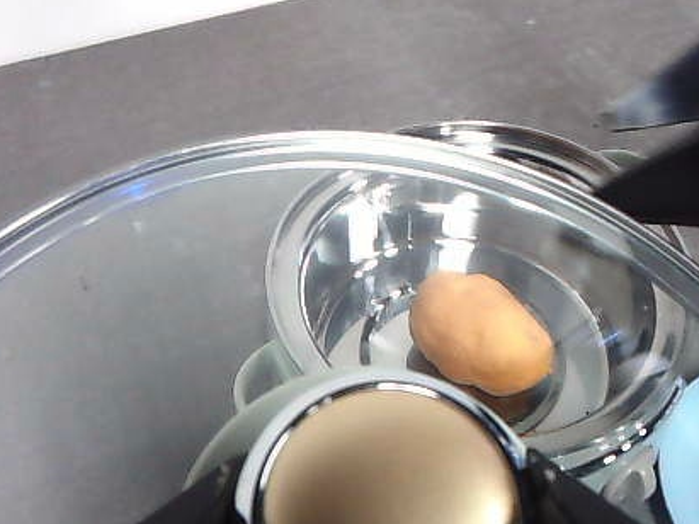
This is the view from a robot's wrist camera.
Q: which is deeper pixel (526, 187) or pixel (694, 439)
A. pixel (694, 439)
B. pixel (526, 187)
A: A.
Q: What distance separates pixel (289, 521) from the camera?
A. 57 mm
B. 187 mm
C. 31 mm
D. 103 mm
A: D.
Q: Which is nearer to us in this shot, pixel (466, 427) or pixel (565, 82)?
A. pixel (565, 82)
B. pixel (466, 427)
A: B.
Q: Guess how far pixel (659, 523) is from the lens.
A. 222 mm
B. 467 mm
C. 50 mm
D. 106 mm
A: B.
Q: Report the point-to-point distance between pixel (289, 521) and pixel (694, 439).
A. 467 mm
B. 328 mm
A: A.
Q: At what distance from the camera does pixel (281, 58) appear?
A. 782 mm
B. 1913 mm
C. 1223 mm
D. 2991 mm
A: A.
